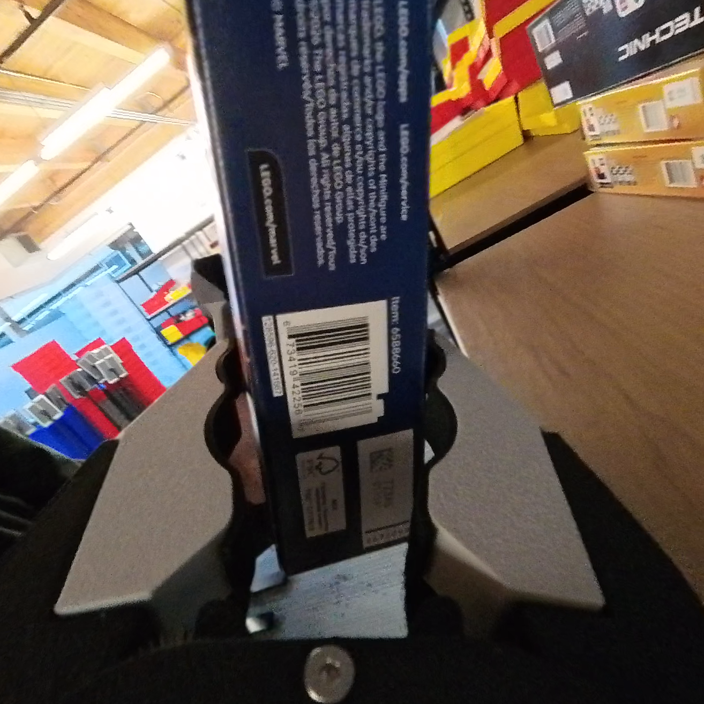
nearer the camera? the dark box seen at x=629, y=25 or the table seen at x=657, y=360
Tell me briefly.

The nearer one is the table.

Of the spot at x=324, y=284 and the spot at x=379, y=583, which sits deeper in the scene? Tell me briefly.

The spot at x=379, y=583.

Of the spot at x=331, y=405 and the spot at x=608, y=420, which sits deeper in the scene? Tell me briefly.

That's the spot at x=608, y=420.

